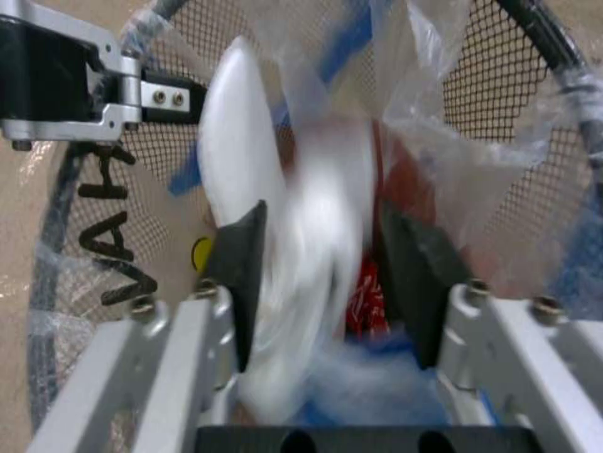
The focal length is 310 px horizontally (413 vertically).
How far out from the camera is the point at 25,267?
54.5 cm

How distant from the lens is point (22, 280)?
1.752 ft
